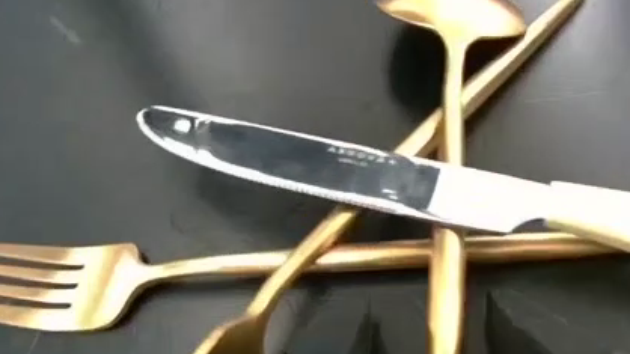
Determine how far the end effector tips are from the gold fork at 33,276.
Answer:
~9.5cm.
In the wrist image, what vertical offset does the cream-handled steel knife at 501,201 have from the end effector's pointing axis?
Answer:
2.8cm up.
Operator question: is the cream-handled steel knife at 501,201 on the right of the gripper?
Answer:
Yes.
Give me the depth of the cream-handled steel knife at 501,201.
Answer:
~9.5cm.
